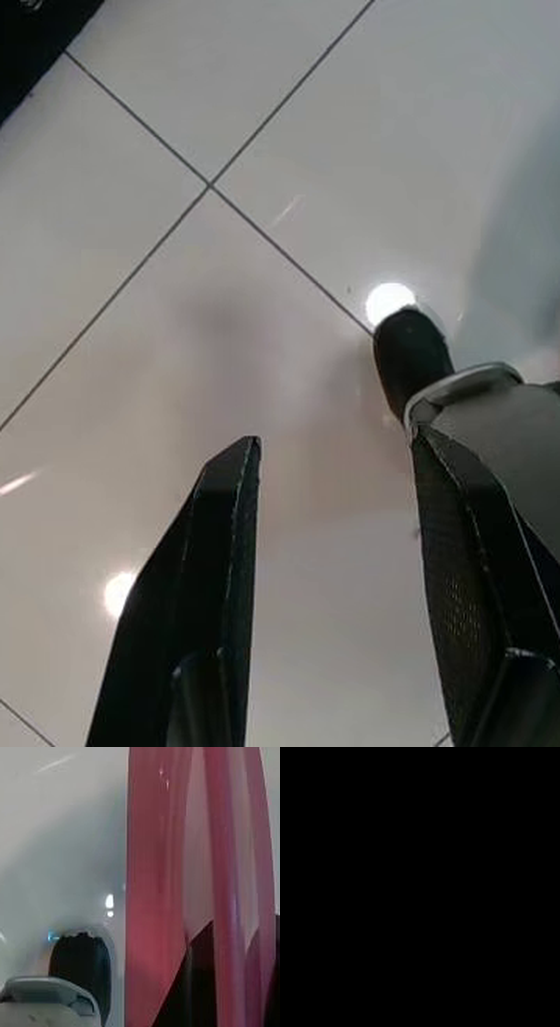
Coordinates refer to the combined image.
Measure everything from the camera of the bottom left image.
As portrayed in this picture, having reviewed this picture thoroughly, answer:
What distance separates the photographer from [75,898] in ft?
2.116

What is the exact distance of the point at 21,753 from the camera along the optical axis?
637 millimetres

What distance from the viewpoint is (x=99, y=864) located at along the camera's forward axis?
643 millimetres

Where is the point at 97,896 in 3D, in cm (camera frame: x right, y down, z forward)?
(-4.8, 1.1, 64.6)

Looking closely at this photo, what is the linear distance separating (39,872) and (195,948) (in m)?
0.575

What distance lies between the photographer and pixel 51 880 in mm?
643

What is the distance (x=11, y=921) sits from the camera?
644 millimetres

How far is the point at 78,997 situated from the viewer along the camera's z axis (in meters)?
0.354

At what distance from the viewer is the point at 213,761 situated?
0.067 m

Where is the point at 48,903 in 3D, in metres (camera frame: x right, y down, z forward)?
(-0.103, 0.018, 0.644)

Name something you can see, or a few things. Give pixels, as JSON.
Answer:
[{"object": "red plate", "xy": [195, 816]}]

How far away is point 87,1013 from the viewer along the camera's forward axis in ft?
1.165
